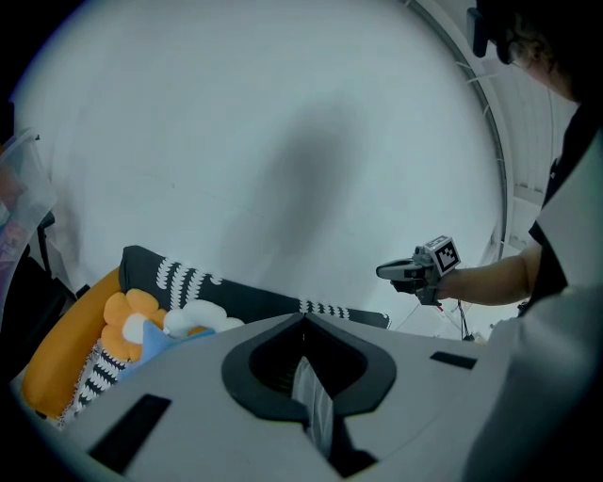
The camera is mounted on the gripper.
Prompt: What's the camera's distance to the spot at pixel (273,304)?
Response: Estimated at 569 mm.

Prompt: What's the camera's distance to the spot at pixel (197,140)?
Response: Estimated at 333 mm.

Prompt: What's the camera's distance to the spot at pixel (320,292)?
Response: Estimated at 660 mm.

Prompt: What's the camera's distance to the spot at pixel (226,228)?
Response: Estimated at 461 mm.

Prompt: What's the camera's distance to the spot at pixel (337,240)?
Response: Estimated at 572 mm.

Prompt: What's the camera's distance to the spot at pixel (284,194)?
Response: Estimated at 462 mm.

